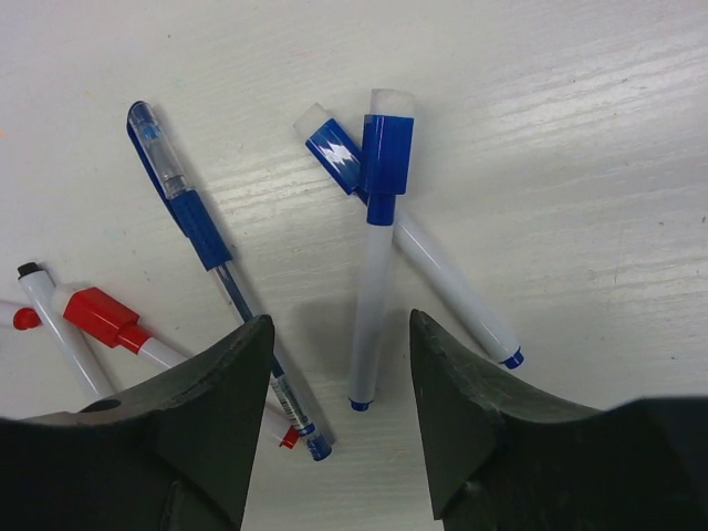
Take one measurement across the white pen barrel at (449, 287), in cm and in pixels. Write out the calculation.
Real size ≈ 1.0 cm
Edge pixels: (440, 295), (463, 276)
Size in the image = √((463 − 440)² + (295 − 276)²) = 30 px
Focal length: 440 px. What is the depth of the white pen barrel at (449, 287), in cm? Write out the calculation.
Depth = focal length × real size / size in the image = 440 × 1.0 / 30 = 14.7 cm
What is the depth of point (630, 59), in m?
0.134
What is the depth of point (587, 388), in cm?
15.3
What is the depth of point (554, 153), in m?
0.142
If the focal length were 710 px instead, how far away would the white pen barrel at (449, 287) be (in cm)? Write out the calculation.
Depth = focal length × real size / size in the image = 710 × 1.0 / 30 = 23.7 cm
